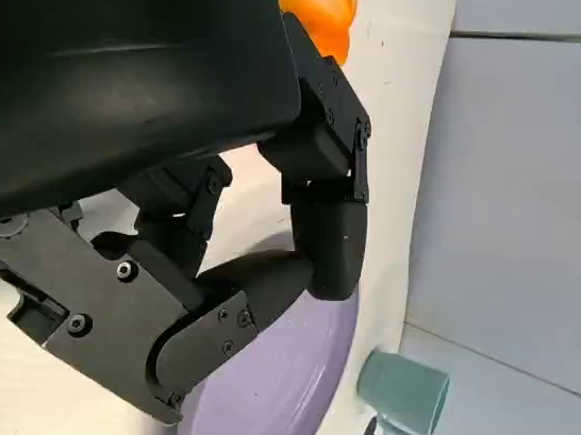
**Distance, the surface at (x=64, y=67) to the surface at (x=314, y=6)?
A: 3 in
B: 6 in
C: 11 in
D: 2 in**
B

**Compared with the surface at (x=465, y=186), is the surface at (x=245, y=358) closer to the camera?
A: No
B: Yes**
B

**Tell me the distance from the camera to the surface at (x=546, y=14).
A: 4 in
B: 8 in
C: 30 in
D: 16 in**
D

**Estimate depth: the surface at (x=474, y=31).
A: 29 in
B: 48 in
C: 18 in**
C

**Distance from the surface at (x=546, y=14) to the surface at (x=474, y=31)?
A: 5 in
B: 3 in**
B

